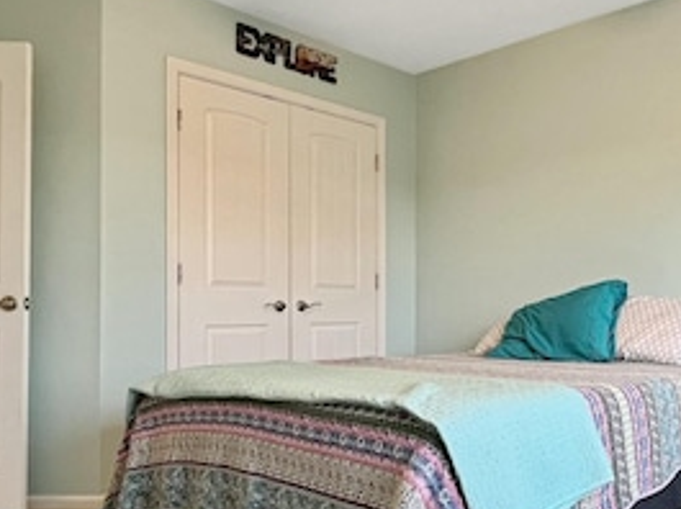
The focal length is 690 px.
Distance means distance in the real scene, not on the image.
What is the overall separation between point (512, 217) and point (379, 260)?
923 millimetres

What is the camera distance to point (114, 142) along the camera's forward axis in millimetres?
3610

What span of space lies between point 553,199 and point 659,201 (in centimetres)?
66

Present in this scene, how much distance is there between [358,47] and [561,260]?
5.86 feet

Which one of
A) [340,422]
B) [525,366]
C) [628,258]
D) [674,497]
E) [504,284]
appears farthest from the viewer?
[504,284]

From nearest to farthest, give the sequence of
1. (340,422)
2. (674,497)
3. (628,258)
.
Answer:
(340,422), (674,497), (628,258)

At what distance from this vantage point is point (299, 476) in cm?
190

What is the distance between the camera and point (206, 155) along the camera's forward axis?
3.83 m

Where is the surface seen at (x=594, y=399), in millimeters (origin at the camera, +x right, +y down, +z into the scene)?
(766, 438, 1949)

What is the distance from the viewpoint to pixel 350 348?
4345 millimetres

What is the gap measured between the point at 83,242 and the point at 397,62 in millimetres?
2153

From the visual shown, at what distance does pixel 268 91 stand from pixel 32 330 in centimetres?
165

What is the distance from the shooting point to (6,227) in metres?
3.57

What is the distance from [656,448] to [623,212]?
170cm

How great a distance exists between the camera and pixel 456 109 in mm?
4476

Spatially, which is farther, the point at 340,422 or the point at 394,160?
the point at 394,160

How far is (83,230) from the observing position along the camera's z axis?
3606 millimetres

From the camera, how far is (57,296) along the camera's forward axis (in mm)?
3618

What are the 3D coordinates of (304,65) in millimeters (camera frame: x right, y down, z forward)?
(-146, -1071, 4224)

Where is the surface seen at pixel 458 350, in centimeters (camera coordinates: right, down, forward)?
(77, 61, 432)

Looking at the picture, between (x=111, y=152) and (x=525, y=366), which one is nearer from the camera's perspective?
(x=525, y=366)

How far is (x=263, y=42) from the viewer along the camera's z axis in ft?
13.3

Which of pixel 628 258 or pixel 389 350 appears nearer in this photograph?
pixel 628 258
